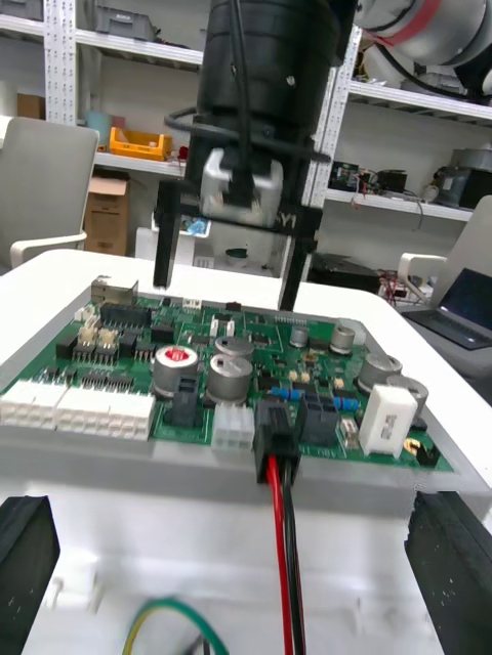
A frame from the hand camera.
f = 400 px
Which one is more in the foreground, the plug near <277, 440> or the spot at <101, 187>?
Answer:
The plug near <277, 440>
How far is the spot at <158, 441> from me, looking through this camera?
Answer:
13.9 cm
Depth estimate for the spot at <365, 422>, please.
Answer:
14.9 cm
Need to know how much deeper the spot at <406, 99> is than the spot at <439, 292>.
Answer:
52.0 cm
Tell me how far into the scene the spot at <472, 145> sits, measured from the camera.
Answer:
281.7 cm
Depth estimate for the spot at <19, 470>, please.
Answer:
13.3 cm
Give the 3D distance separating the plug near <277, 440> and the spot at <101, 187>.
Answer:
248.8 cm
